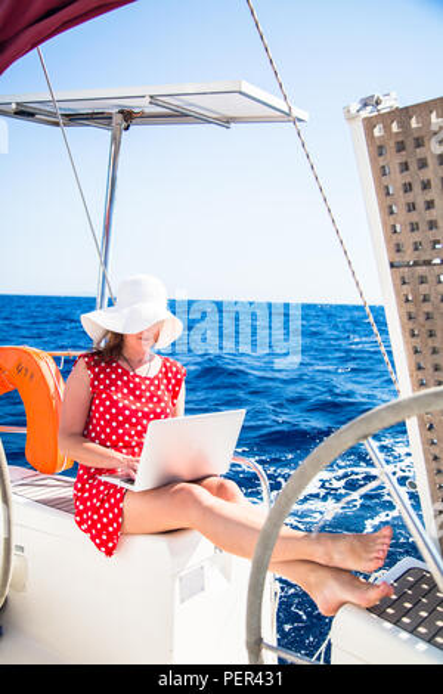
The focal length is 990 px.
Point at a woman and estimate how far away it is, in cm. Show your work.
Pixel: (198, 505)
Edge pixels: (77, 361), (337, 609)
Size in the image = √((337 - 77)² + (609 - 361)²) = 359 px
Actual size ≈ 123.6 cm
Depth = focal length × actual size / size in the image = 990 × 123.6 / 359 = 340.8 cm
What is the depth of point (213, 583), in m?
3.381
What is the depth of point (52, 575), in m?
3.499
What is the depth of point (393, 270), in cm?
271.9
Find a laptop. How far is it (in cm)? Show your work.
Pixel: (185, 449)
Edge pixels: (102, 479), (242, 423)
Size in the image = √((242 - 102)² + (479 - 423)²) = 151 px
Actual size ≈ 50.5 cm
Depth = focal length × actual size / size in the image = 990 × 50.5 / 151 = 331.1 cm
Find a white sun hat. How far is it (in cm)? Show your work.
Pixel: (135, 312)
Edge pixels: (81, 321), (167, 307)
Size in the image = √((167 - 81)² + (321 - 307)²) = 87 px
Actual size ≈ 31.5 cm
Depth = focal length × actual size / size in the image = 990 × 31.5 / 87 = 358.4 cm
